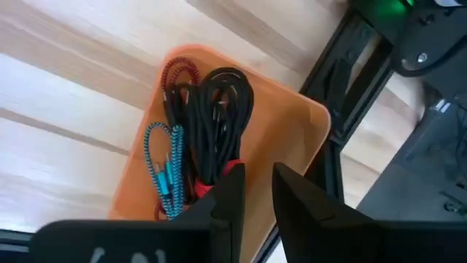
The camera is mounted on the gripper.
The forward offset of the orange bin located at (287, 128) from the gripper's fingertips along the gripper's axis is 125 millimeters.
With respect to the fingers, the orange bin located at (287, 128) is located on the right.
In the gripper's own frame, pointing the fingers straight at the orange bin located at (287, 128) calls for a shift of 41 millimeters to the right and 23 millimeters down.
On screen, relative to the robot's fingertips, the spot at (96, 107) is higher.
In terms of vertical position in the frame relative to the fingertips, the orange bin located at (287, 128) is further up.
